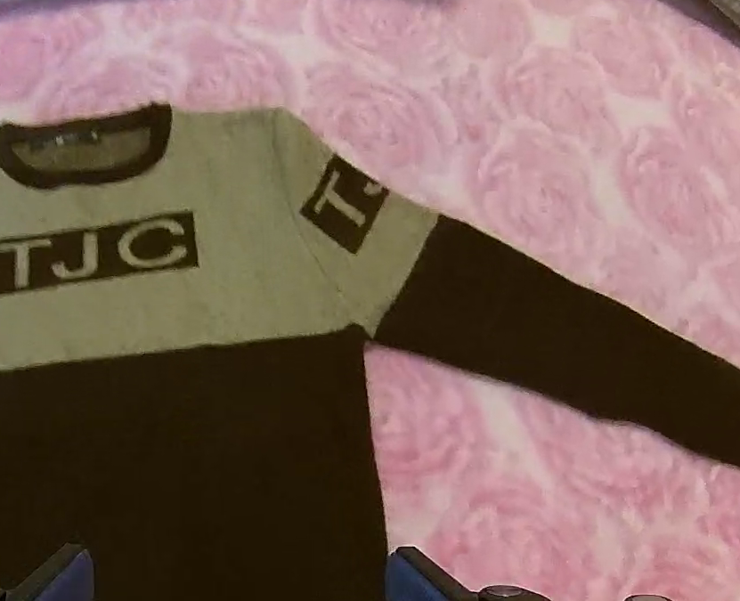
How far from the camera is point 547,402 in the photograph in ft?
1.470

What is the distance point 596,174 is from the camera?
1.823 ft

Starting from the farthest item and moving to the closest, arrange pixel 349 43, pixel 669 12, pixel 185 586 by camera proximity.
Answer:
pixel 669 12 > pixel 349 43 > pixel 185 586

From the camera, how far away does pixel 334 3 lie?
602 millimetres

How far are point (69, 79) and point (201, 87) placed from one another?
0.393 feet

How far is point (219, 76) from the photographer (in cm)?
54.1

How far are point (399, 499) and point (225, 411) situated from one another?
12.1cm

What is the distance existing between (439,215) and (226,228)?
157 mm

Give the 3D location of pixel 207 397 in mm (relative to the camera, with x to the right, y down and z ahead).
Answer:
(-101, 60, 402)

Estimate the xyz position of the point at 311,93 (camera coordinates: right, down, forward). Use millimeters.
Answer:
(-44, -177, 546)

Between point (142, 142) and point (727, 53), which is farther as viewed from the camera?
point (727, 53)

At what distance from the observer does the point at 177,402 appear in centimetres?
39.7

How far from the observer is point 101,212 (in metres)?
0.457

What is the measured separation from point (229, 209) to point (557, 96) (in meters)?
0.331

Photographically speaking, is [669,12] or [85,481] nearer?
[85,481]

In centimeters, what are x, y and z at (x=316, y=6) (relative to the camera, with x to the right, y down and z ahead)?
(-4.0, -28.5, 59.7)

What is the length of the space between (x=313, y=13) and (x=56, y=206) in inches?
12.00

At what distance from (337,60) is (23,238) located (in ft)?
1.009

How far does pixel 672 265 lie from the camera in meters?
0.527

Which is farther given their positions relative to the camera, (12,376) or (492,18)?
(492,18)

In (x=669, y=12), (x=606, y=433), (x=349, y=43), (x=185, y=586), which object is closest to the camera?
(x=185, y=586)

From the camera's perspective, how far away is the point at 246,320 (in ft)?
1.419

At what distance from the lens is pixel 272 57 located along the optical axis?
0.559m
